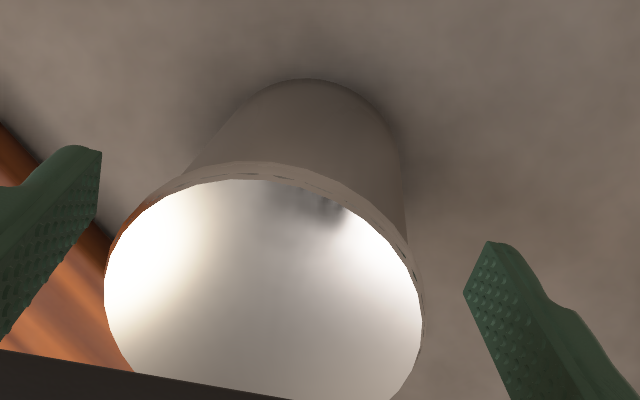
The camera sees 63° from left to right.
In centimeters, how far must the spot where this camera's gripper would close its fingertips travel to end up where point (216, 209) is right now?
2.4

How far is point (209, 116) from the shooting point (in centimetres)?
28.5

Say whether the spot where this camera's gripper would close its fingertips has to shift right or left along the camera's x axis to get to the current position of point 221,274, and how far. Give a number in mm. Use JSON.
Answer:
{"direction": "left", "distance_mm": 24}

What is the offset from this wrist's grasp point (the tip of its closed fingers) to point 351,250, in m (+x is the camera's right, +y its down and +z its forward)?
(0.016, 0.007, 0.003)

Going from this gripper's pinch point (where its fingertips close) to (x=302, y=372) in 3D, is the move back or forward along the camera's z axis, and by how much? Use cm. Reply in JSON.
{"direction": "forward", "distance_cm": 2.6}

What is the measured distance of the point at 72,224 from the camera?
4.97 inches

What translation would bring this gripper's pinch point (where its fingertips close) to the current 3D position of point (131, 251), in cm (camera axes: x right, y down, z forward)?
(-5.2, 0.8, 1.1)

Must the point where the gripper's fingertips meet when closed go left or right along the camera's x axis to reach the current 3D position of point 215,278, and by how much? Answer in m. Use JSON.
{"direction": "left", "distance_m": 0.026}

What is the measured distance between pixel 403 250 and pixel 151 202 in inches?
3.01

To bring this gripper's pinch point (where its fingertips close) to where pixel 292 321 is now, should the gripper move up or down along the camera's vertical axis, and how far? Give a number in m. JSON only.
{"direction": "down", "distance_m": 0.031}

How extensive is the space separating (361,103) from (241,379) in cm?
14.3

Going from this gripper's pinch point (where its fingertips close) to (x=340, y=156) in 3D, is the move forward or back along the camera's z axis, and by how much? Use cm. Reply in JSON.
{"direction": "forward", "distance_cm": 3.4}

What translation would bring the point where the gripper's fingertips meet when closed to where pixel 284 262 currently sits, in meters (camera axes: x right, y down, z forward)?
(-0.004, 0.011, 0.007)

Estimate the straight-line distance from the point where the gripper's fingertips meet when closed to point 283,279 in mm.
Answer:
20

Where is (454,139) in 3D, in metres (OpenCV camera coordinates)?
(0.071, -0.032, 0.277)

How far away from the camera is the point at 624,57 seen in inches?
9.90

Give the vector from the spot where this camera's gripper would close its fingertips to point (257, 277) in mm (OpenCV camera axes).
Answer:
(-13, 16, 11)

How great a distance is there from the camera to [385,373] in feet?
0.574

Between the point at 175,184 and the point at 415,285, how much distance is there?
78 mm

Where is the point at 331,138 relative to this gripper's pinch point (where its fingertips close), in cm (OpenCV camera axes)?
(1.1, -3.1, 4.5)
